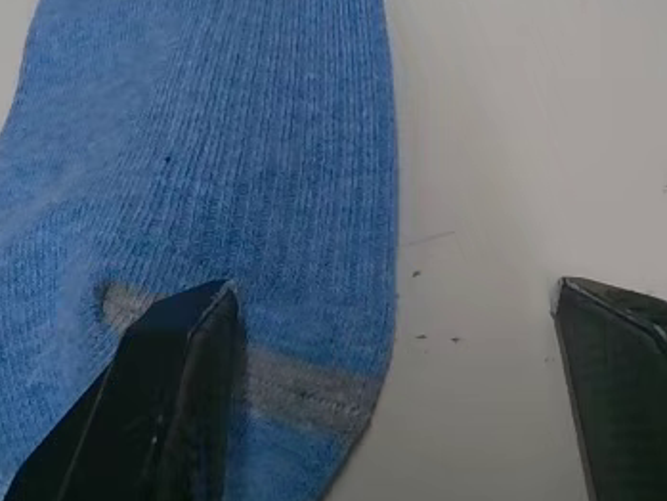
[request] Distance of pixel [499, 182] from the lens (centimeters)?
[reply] Maybe 11.5 centimeters.
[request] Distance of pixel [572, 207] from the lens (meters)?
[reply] I'd say 0.110 meters.
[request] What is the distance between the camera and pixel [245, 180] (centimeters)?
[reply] I'd estimate 10.7 centimeters.
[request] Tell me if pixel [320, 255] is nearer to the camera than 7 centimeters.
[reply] No
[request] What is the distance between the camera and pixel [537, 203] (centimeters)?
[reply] Maybe 11.2 centimeters.
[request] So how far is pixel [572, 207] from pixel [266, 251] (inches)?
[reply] Approximately 1.8 inches.
